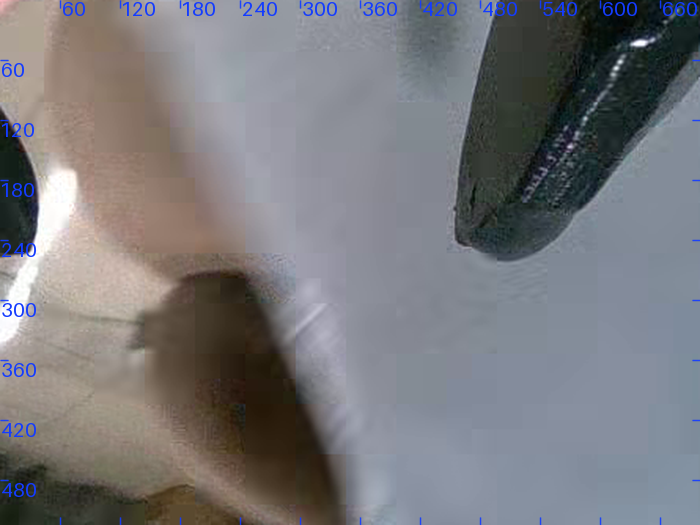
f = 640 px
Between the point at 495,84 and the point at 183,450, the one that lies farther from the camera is the point at 183,450.
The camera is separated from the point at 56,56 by 0.52 m.
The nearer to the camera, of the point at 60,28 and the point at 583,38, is the point at 583,38.
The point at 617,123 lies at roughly 0.07 m from the camera.
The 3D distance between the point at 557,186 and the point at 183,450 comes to 0.66 m.
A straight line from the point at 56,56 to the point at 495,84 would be 0.53 m long.
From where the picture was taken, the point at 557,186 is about 0.08 m away.
